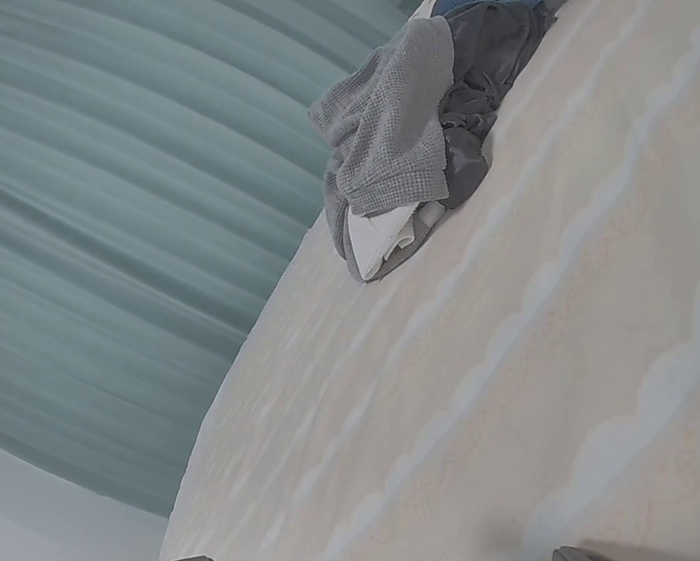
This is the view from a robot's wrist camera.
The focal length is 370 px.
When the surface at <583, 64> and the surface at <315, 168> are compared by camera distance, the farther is the surface at <315, 168>.
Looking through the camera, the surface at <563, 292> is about fourteen centimetres away.
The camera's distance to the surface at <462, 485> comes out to thirteen centimetres.
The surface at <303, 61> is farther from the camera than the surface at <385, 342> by one hundred thirteen centimetres.
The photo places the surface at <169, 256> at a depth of one hundred fifty-nine centimetres.
